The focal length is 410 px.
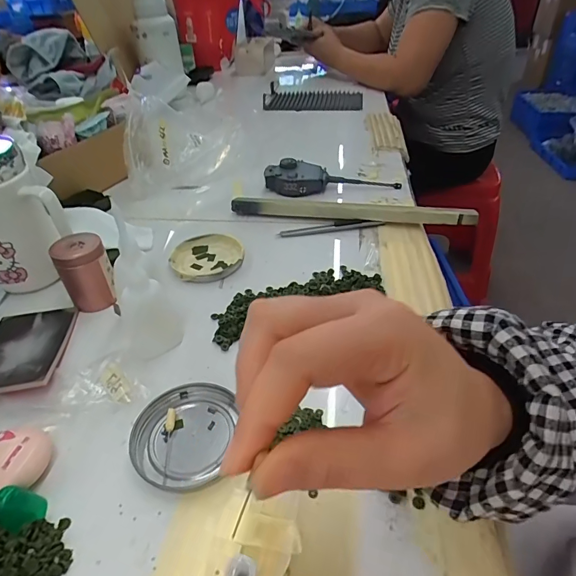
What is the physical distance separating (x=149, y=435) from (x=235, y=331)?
110mm

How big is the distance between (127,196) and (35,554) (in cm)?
46.6

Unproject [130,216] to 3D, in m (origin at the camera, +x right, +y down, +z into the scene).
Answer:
(-0.229, -0.104, 0.595)

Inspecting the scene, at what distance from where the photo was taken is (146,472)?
268 mm

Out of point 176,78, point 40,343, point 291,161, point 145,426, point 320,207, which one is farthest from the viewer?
point 176,78

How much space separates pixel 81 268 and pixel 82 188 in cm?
25.0

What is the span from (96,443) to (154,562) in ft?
0.304

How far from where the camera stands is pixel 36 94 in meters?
0.759

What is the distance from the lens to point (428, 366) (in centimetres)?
15.1

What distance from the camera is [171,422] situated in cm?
29.6

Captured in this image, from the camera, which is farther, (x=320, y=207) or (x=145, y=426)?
(x=320, y=207)

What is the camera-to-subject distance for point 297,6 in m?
1.778

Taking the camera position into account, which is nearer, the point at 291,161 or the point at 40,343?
the point at 40,343

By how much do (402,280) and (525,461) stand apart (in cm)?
25.2

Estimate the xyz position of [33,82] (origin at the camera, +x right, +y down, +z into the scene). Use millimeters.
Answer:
(-467, -376, 752)

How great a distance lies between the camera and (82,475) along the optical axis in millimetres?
272

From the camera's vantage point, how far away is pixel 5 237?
0.380 meters

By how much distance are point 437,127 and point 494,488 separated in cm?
119.0

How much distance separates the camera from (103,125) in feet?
1.863

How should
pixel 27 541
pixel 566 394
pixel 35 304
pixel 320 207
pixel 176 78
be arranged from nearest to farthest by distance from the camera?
pixel 566 394
pixel 27 541
pixel 35 304
pixel 320 207
pixel 176 78

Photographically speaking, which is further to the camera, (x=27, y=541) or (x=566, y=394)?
(x=27, y=541)

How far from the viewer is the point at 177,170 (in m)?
0.610

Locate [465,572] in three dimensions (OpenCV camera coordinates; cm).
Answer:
(9.7, 15.6, 22.5)
